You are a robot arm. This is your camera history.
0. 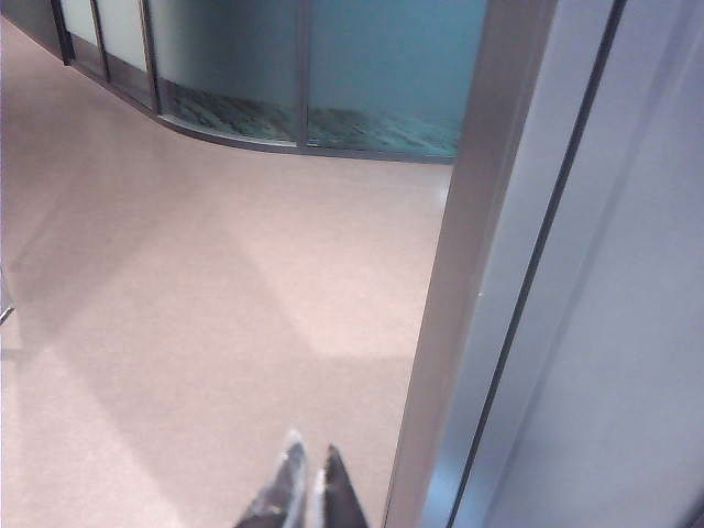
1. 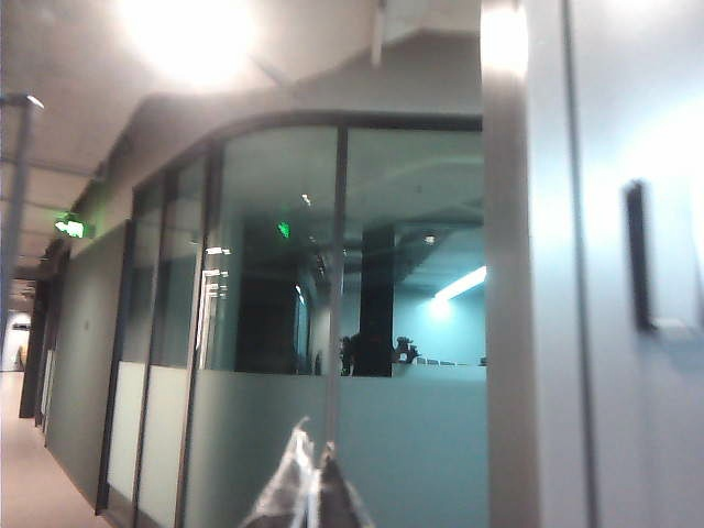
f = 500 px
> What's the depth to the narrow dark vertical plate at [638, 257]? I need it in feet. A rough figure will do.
1
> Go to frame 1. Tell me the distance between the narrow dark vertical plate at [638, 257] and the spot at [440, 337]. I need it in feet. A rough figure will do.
8
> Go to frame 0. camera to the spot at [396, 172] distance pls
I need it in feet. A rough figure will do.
8
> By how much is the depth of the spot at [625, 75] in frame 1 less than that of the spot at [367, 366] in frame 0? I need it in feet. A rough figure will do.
4
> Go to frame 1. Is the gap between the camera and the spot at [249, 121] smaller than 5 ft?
No
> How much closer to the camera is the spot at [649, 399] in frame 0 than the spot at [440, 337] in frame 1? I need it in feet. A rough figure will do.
7
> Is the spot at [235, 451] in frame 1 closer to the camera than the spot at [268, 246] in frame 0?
No
